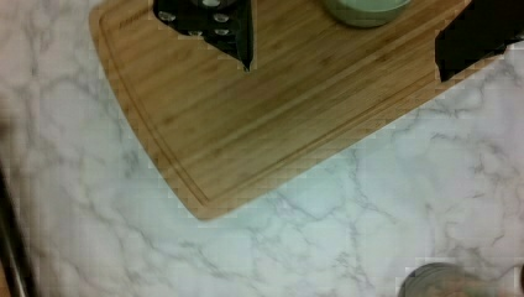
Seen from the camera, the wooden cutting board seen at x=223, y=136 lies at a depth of 429 millimeters.
